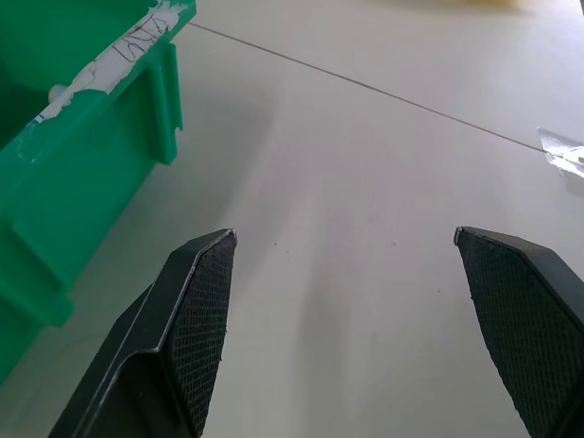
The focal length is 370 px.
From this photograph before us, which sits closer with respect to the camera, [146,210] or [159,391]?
[159,391]

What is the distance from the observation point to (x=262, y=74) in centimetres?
24.8

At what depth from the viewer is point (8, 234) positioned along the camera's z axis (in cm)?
9.9

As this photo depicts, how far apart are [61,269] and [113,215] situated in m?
0.037

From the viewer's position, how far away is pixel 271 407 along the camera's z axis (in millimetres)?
137

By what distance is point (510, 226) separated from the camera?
21.2cm

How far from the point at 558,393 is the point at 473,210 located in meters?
0.167

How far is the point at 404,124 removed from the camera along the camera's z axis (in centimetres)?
24.7

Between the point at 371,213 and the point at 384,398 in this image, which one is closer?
the point at 384,398

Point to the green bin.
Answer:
(77, 160)

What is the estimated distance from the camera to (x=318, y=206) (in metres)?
0.195

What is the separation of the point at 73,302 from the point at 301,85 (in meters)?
0.188

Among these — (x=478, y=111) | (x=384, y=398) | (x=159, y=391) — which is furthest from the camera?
(x=478, y=111)

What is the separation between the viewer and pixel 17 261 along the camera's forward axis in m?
0.105

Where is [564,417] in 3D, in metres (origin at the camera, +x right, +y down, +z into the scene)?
(0.044, 0.032, 0.060)

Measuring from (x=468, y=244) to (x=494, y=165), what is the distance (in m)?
0.175

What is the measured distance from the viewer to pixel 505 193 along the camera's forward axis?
0.742ft

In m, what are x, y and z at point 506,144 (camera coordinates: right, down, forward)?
(0.147, -0.051, 0.254)
